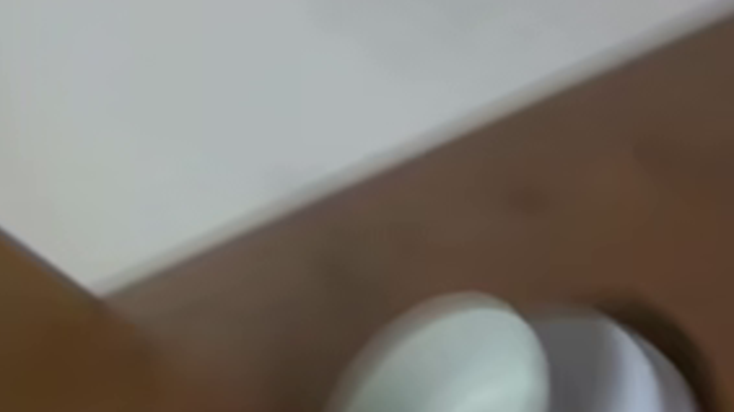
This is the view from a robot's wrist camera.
Camera-to-spot at x=369, y=45 range?
A: 376 millimeters
B: 214 millimeters
C: 661 millimeters
D: 1160 millimeters
C
How far apart are the spot at x=719, y=172 and the spot at x=40, y=73 in real space, point to point?
A: 606 millimeters
B: 1233 millimeters
A
Say which is more distant from the camera: the spot at x=40, y=73 or the spot at x=481, y=356.
A: the spot at x=40, y=73
B: the spot at x=481, y=356
A
